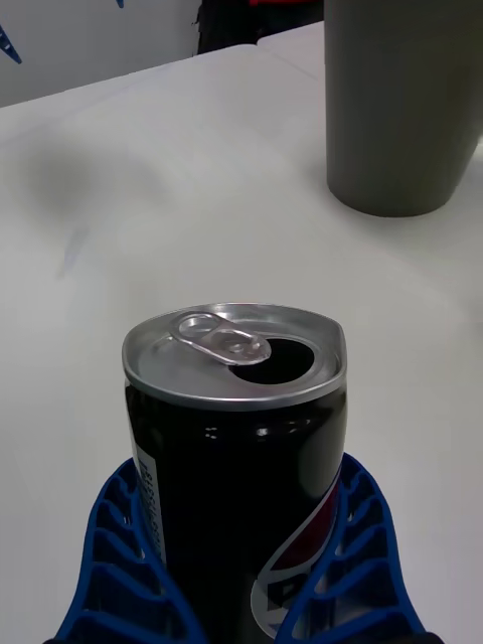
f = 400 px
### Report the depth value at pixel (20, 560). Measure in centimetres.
25.6 cm or so.

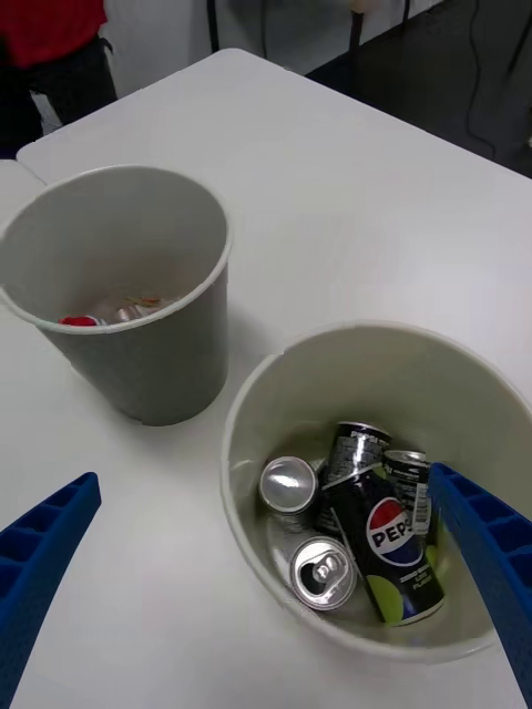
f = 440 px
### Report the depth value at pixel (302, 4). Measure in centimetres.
227.1 cm or so.

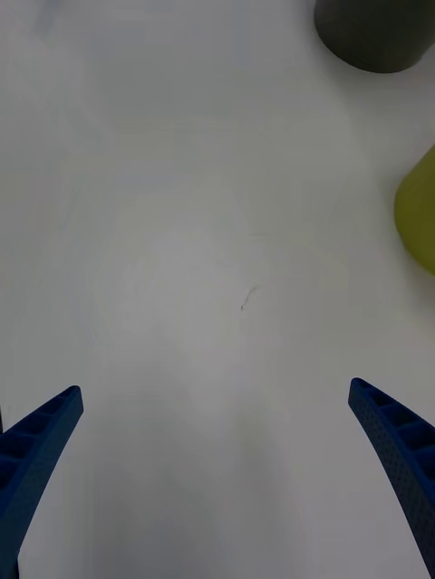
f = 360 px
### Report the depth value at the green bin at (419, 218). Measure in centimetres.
35.1 cm or so.

